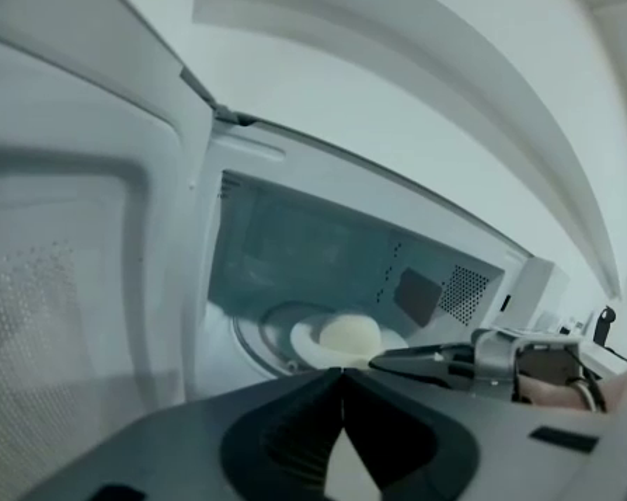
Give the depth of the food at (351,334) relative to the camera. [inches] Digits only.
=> 9.3
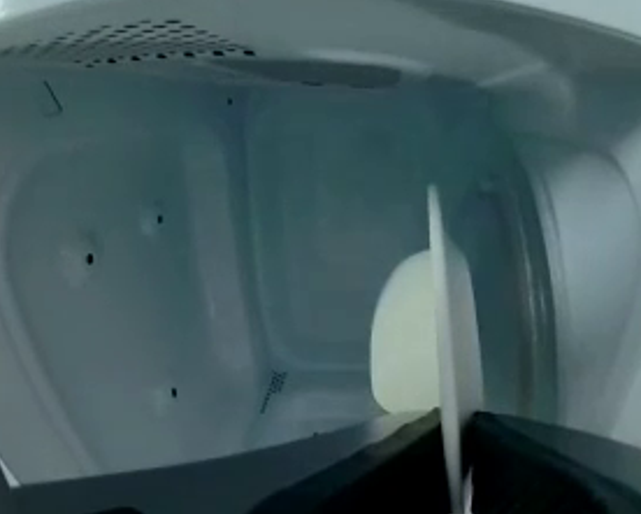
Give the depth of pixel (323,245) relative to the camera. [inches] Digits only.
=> 13.1
